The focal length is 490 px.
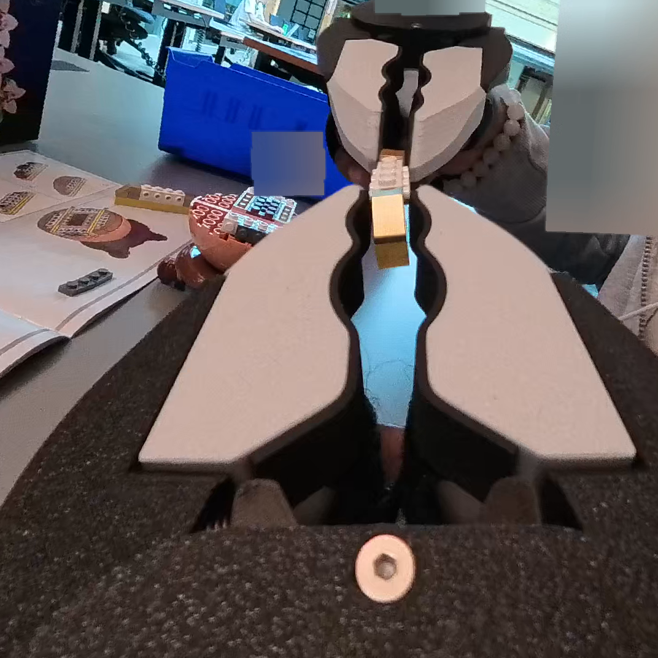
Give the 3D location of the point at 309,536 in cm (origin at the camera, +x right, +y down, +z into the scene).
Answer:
(-0.1, 2.1, 5.9)

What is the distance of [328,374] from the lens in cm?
7.8

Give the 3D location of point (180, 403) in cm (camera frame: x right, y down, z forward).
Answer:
(-2.1, 1.0, 7.8)

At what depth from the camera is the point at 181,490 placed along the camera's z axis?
0.07 meters

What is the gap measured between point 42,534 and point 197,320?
0.04m

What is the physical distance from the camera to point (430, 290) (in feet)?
0.33

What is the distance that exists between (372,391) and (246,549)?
229 millimetres

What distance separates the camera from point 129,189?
1.268 feet

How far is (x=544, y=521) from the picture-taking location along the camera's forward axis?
66mm

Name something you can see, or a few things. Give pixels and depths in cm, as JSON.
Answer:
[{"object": "dark grey plate", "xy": [85, 280], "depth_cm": 27.7}, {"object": "gold-and-white brick", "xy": [154, 196], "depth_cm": 38.7}, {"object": "round orange-and-white partial model", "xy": [237, 216], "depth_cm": 26.4}]

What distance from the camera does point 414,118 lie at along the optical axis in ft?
0.54

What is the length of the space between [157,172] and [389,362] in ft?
1.01

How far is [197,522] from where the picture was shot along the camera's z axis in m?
0.07

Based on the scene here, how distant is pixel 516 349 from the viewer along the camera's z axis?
7.8 cm
